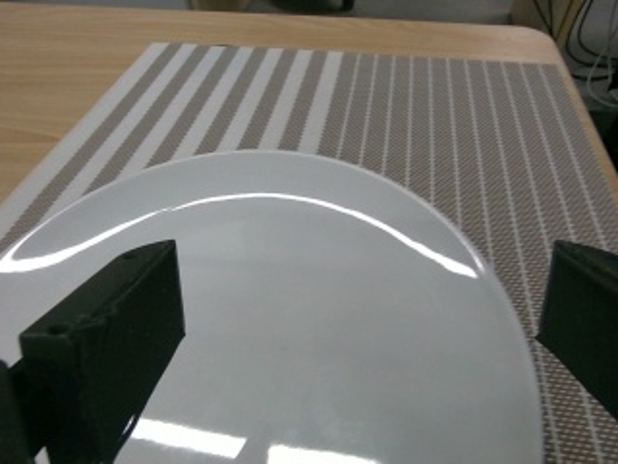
the striped placemat seen at <381, 107> vs the spot at <215, 312> depth delta - 9.5cm
the spot at <464, 45> distance from lens - 30.9cm
camera-to-spot at <537, 118> distance - 24.6cm
the spot at <259, 225> z-depth - 19.0cm
estimated depth of the spot at <141, 134> - 25.0cm
depth reading for the spot at <87, 323> - 6.4cm
distance camera to the spot at <72, 211> - 18.3cm
the striped placemat seen at <381, 107> → the spot at <72, 211> length - 17.9cm
